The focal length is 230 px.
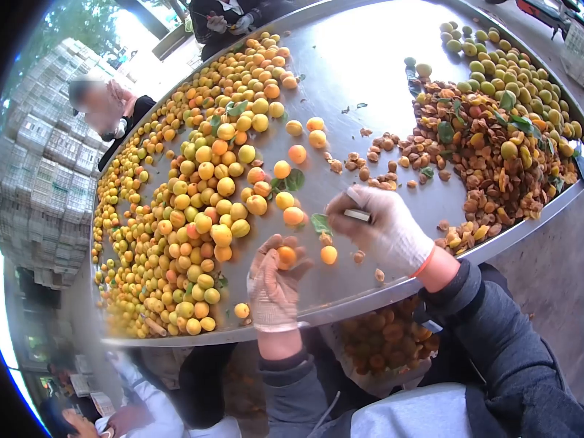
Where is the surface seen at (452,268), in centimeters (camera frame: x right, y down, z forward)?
(17.9, 5.7, 20.1)

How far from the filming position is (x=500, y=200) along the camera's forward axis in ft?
0.917

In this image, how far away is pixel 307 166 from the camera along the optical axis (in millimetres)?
486

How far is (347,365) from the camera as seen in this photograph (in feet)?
1.659

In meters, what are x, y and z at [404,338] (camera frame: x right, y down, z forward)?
(0.269, 0.298, 0.447)

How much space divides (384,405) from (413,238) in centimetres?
23.9

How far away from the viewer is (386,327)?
0.483 metres

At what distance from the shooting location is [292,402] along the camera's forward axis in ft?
0.839

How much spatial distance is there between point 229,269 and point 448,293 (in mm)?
444

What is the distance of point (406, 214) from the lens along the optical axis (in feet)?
0.747

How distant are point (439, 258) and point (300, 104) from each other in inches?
19.87

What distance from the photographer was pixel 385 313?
0.494 m

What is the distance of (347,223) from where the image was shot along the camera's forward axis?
24.4cm

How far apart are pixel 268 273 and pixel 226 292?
0.879 feet

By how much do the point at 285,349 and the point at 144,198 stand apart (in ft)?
2.676

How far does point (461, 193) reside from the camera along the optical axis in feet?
1.180

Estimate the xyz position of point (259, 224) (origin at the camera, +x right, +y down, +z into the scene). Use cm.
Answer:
(-7.4, 1.3, 50.3)
